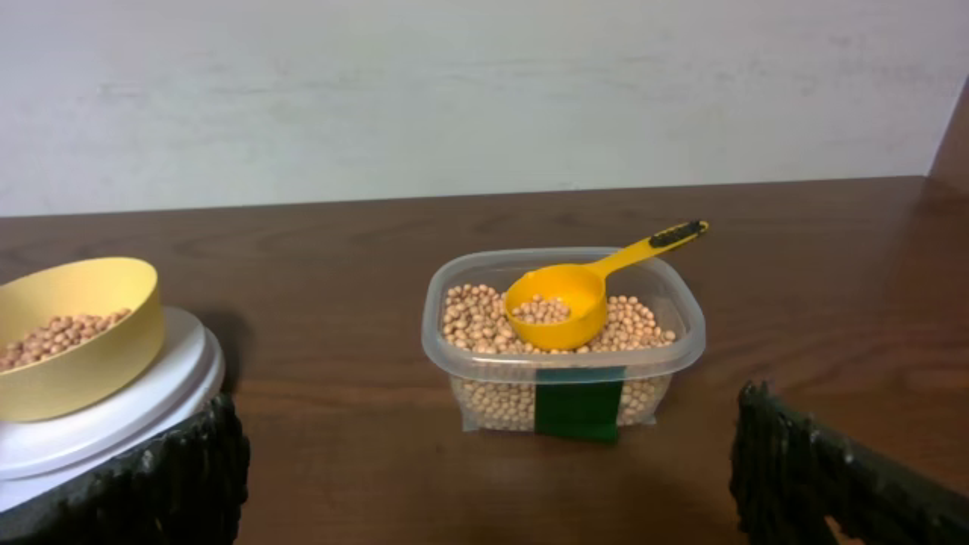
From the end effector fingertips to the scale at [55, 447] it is 29 cm.
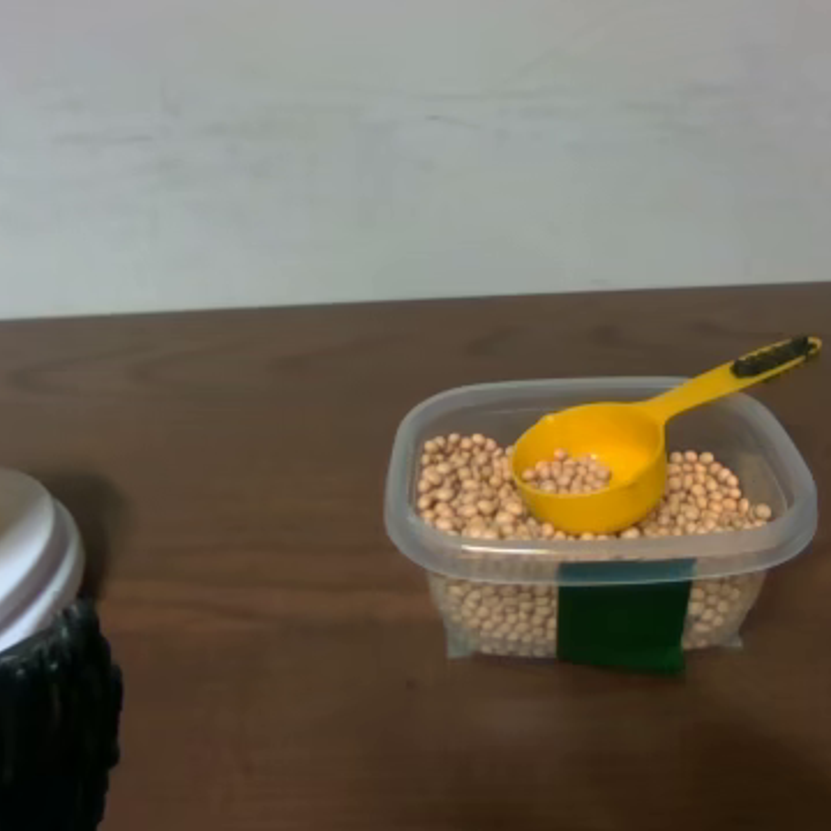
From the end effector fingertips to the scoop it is 22 cm.
